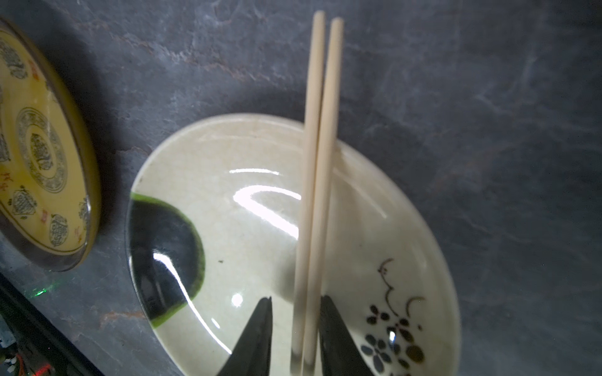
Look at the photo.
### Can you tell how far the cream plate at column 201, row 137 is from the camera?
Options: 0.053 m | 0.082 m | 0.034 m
0.082 m

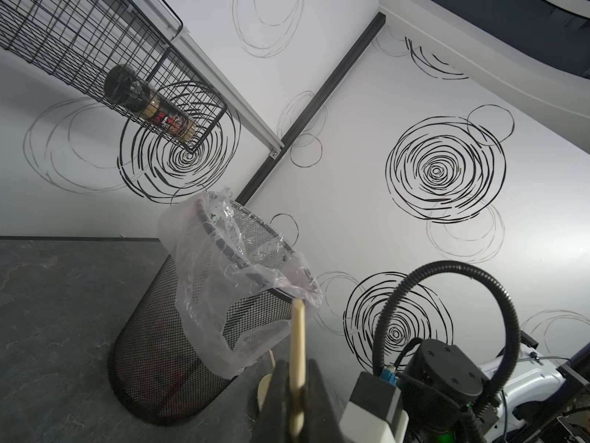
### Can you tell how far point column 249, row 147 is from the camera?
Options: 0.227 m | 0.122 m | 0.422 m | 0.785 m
0.785 m

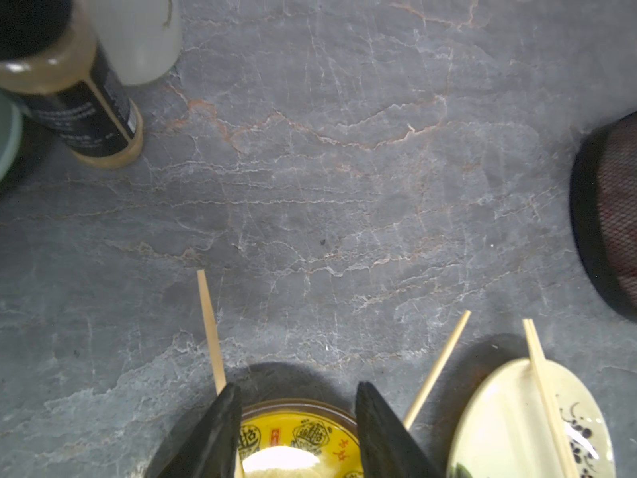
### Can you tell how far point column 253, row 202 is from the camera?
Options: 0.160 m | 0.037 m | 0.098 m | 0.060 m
0.160 m

